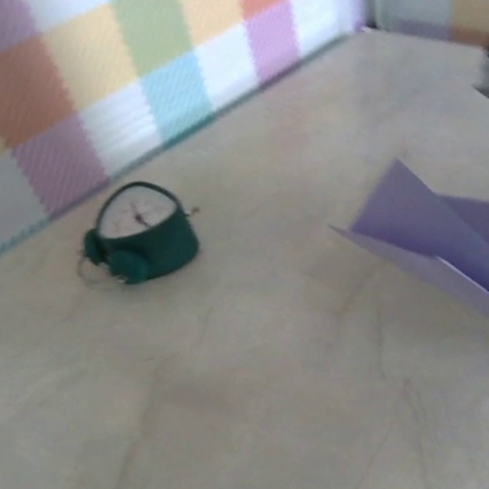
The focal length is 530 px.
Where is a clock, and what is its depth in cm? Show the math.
Location: (142, 237)
Opposite edges: (100, 209), (188, 262)
Apparent size = √((188 − 100)² + (262 − 209)²) = 103 px
Real size ≈ 9.5 cm
Depth = focal length × real size / apparent size = 530 × 9.5 / 103 = 48.9 cm
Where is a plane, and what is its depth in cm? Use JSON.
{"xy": [473, 270], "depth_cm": 28.1}
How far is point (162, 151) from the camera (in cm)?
68.2
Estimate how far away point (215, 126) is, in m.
0.669
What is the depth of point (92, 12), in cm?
55.9
